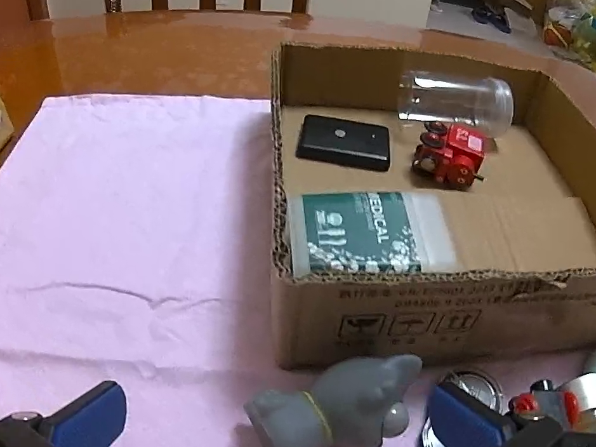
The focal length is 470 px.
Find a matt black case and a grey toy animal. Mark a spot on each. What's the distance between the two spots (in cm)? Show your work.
Matt black case: pixel (344, 143), depth ≈ 33.3 cm
Grey toy animal: pixel (335, 414), depth ≈ 18.9 cm
Gap across the image ≈ 15.5 cm
Depth gap = 33.3 − 18.9 = 14.4 cm
Distance = √(gap across the image² + depth gap²) = √(15.5² + 14.4²) = 21.2 cm
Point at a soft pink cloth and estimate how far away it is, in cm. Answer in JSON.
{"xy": [106, 229], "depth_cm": 30.0}
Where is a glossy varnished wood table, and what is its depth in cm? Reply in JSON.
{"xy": [170, 45], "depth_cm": 48.6}
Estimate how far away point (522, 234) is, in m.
0.29
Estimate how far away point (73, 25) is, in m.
0.54
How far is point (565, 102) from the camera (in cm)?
33.0
